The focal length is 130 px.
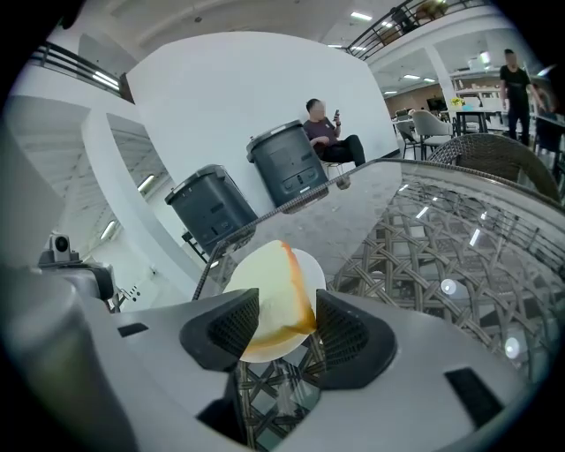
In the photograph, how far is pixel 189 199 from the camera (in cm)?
92.8

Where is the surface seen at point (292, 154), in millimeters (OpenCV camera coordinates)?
(69, -597, 1040)

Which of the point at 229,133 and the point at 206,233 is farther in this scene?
the point at 229,133

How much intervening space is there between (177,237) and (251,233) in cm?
474.9

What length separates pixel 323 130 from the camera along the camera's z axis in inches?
55.87

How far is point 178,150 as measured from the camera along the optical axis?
1.332 meters

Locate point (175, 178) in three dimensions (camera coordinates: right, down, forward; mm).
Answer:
(-1484, -627, 1452)

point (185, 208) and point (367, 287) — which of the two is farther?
point (185, 208)

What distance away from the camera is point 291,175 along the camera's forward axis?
1.104 metres

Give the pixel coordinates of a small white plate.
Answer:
(312, 265)

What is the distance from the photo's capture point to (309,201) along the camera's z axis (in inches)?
14.08

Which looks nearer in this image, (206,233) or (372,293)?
(372,293)

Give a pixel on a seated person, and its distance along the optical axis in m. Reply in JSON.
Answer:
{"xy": [328, 133], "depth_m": 1.445}

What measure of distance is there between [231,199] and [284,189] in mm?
472

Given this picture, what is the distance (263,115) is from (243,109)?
0.897 ft

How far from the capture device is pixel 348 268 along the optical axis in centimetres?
15.3

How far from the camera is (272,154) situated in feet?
3.319

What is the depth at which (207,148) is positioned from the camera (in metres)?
1.431

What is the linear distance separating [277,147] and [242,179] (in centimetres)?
86.5
